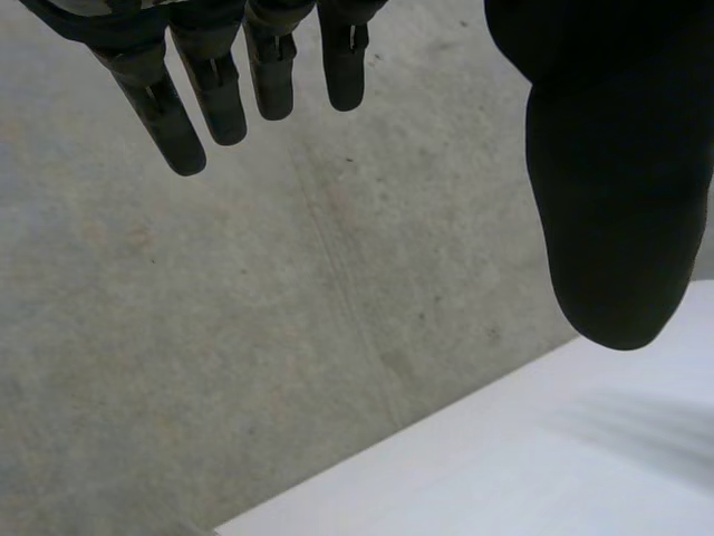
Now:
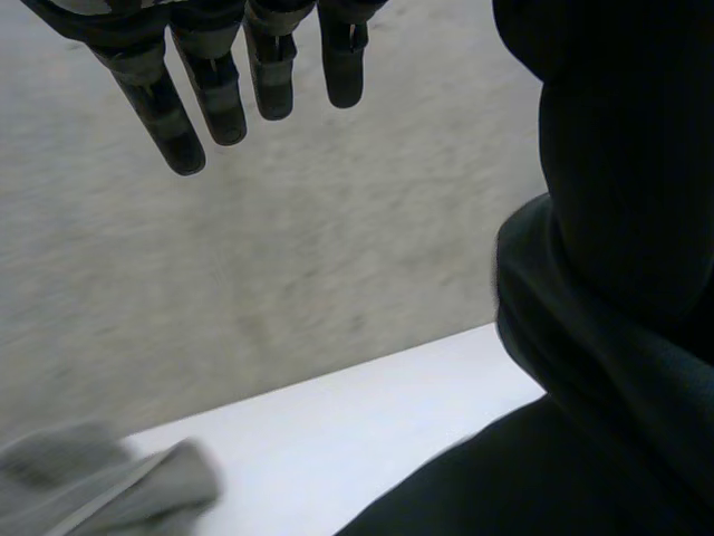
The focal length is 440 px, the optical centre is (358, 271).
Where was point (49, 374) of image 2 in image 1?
[240, 436]
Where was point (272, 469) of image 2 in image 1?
[450, 497]
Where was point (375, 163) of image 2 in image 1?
[472, 178]
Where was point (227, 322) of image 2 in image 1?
[371, 362]
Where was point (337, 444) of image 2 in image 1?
[505, 465]
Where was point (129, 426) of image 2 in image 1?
[310, 470]
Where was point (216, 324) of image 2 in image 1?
[362, 365]
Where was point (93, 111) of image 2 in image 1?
[224, 209]
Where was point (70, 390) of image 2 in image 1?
[258, 446]
